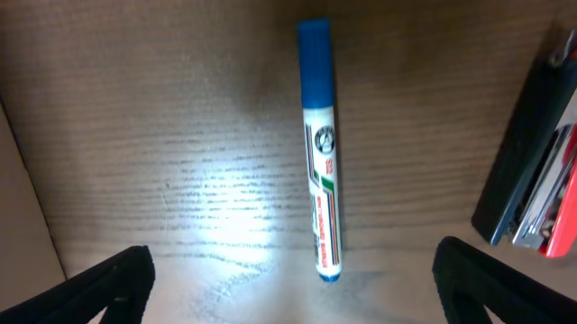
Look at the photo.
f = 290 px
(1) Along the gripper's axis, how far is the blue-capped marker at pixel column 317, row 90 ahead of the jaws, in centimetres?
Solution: 6.3 cm
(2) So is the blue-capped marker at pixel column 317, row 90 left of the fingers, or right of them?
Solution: right
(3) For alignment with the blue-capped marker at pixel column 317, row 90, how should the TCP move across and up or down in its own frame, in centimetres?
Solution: 1.4 cm to the right, 4.5 cm up
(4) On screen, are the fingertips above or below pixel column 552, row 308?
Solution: above
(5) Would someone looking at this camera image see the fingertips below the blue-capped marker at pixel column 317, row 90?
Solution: yes
